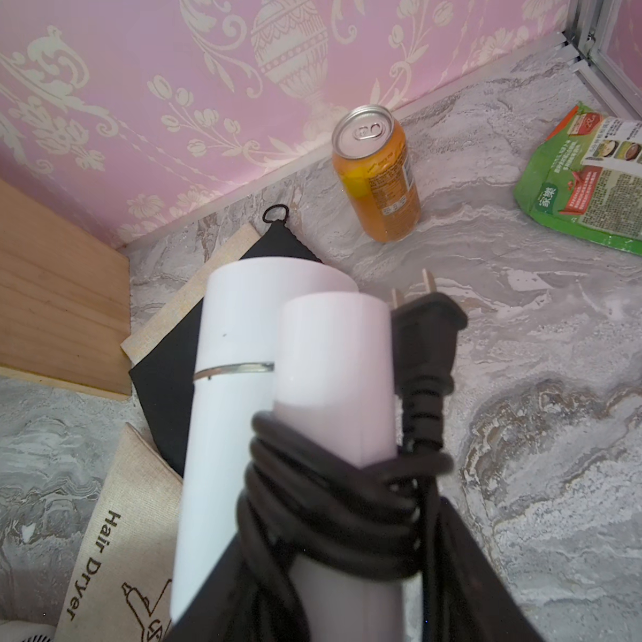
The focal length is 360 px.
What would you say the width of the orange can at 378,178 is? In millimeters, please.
60 mm, roughly.

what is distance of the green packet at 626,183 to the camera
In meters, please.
Depth: 0.305 m.

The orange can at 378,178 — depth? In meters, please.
About 0.299 m from the camera.

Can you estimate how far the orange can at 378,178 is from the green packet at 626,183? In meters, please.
Looks like 0.211 m.

